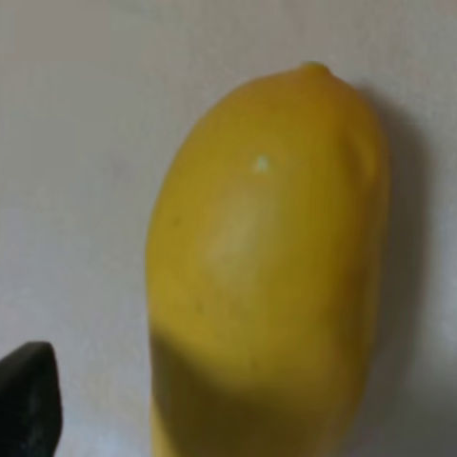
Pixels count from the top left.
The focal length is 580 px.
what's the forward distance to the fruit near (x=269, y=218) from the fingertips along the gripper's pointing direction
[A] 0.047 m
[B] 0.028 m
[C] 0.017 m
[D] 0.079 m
[C]
